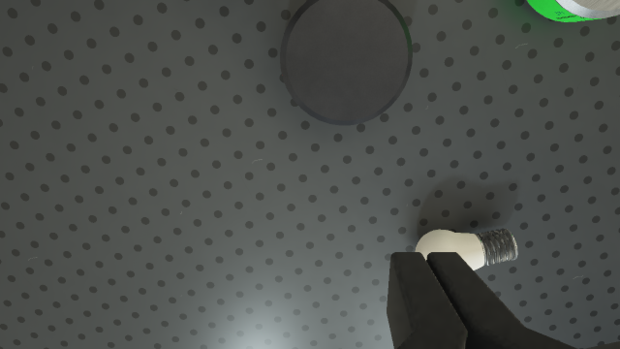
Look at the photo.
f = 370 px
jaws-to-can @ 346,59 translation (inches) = left by 0.2, up by 2.3, forward by 6.2
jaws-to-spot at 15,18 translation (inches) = left by 9.1, up by 3.3, forward by 7.5
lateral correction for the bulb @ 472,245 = right
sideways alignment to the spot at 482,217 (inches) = right by 4.6
